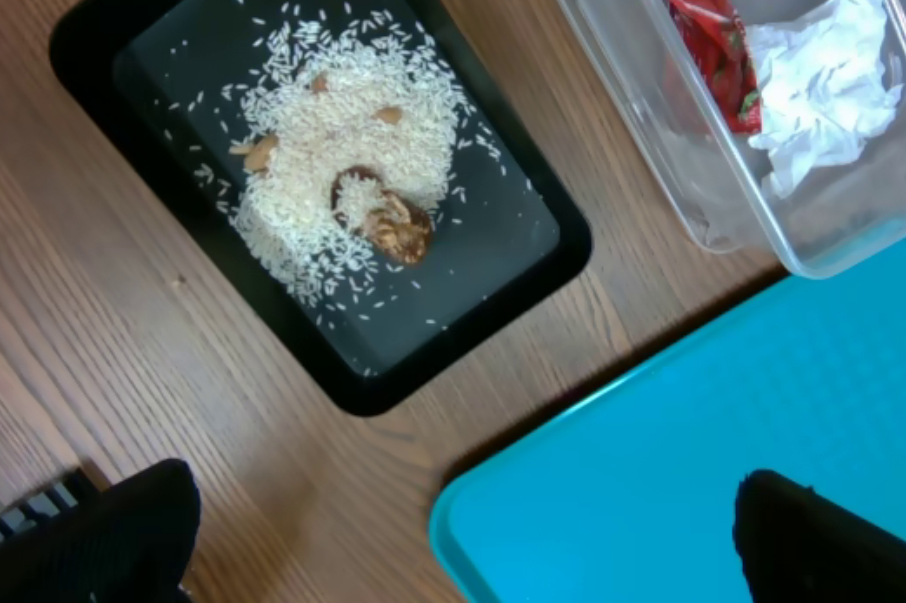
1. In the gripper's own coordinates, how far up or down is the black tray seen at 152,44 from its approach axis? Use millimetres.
up: 59
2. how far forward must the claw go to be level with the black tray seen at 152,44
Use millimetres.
279
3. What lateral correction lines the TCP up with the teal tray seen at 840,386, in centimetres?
right: 26.8
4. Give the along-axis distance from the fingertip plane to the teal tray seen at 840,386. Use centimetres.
26.4
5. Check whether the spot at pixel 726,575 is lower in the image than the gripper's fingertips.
yes
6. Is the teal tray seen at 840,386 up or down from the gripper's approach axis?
down
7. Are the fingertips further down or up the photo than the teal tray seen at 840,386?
down
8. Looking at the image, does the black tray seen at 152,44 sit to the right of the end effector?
no
